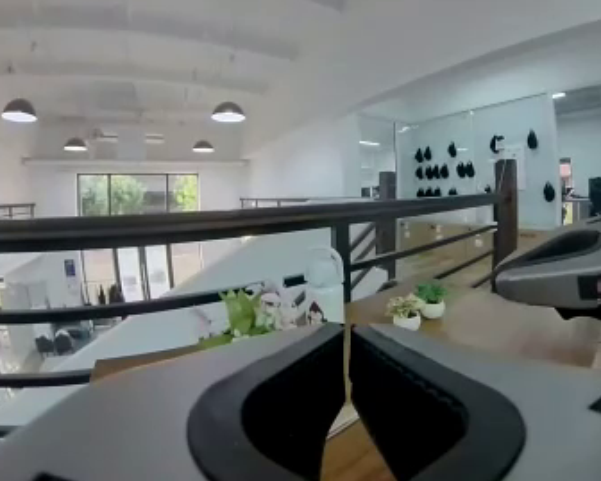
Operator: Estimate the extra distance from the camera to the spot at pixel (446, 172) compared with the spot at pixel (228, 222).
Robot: My estimate is 324 cm.
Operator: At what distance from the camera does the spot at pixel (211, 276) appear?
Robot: Its depth is about 213 cm.
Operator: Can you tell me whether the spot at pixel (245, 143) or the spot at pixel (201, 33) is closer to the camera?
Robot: It looks like the spot at pixel (201, 33) is nearer.
